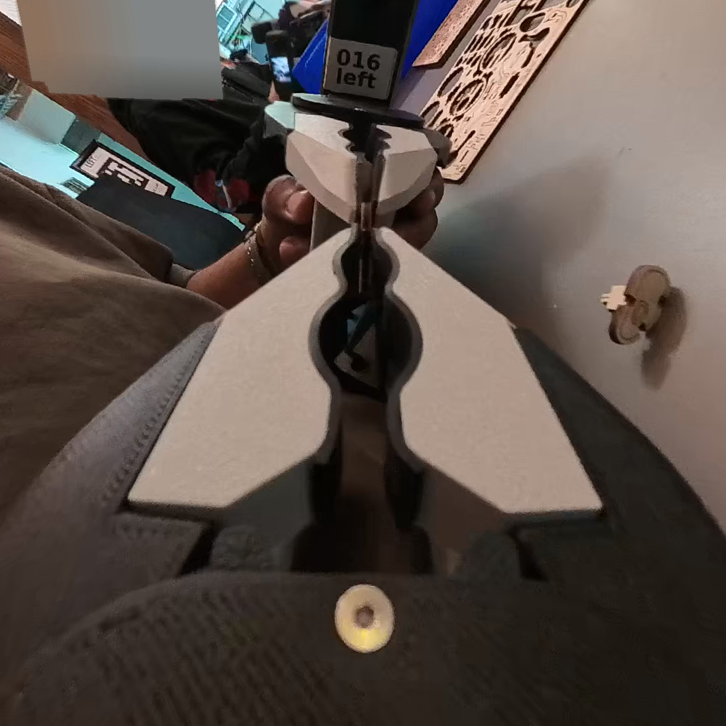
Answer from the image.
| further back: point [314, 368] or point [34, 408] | point [34, 408] |
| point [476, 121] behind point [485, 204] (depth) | 5.2 cm |
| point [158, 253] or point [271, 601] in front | point [271, 601] |
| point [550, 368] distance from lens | 8.6 cm |
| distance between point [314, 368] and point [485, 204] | 22.0 cm |
